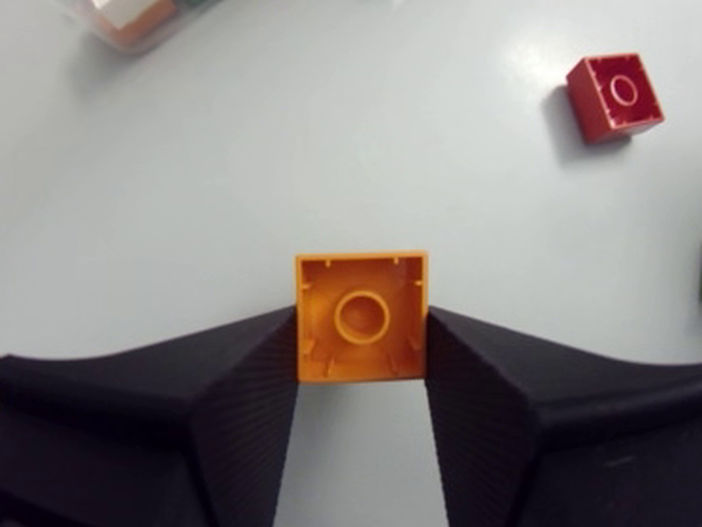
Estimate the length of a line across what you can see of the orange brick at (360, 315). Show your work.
True size ≈ 3.1 cm
Edge pixels: (360, 254), (360, 380)
Size in pixels = 380 - 254 = 126 px
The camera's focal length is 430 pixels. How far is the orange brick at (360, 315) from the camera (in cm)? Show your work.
Depth = focal length × true size / size in pixels = 430 × 3.1 / 126 = 10.6 cm
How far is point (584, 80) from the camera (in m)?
0.15
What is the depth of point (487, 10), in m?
0.17
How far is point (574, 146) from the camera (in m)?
0.16
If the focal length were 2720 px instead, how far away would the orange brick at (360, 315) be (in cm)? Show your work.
Depth = focal length × true size / size in pixels = 2720 × 3.1 / 126 = 66.9 cm
